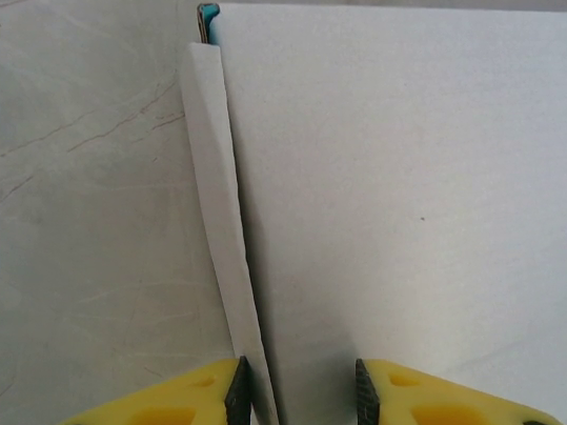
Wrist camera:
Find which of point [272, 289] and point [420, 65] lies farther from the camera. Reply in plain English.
Point [420, 65], it's more distant.

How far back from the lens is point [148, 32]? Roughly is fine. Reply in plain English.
Around 4 inches.

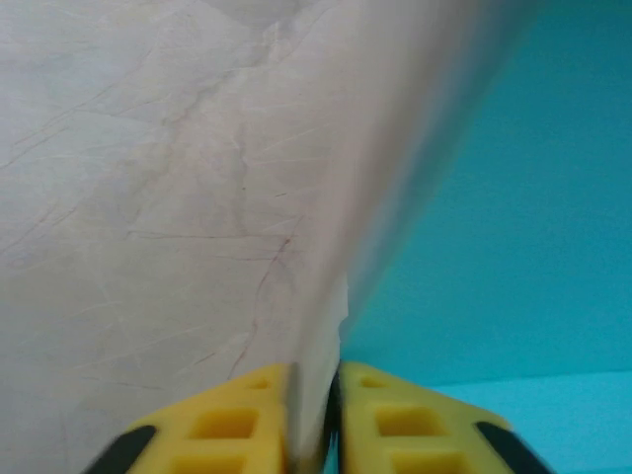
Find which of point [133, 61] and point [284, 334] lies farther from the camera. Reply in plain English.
Point [133, 61], it's more distant.

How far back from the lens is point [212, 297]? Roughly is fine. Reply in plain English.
Around 5 inches.

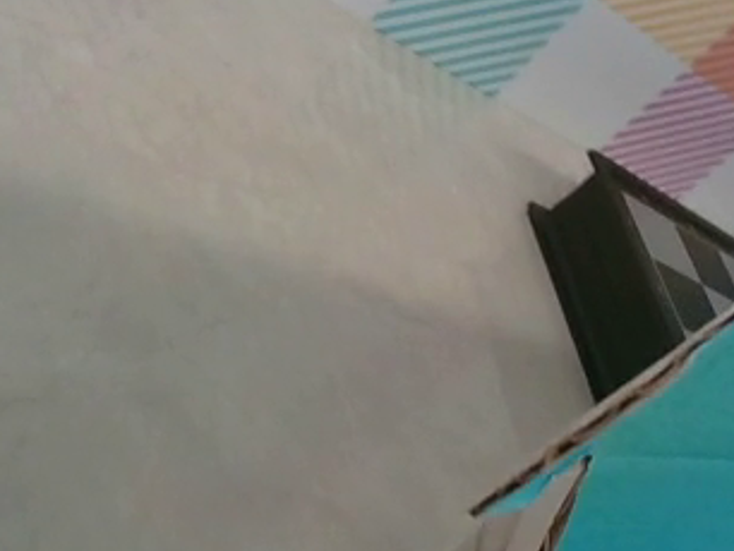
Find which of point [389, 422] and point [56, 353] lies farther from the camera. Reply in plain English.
Point [389, 422], it's more distant.

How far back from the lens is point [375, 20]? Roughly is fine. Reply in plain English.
Around 18 inches.

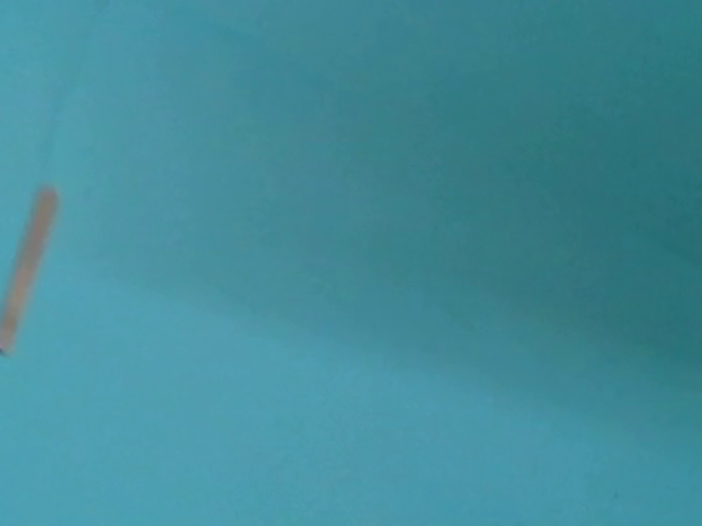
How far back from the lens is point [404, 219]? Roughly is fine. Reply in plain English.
Around 7 inches.

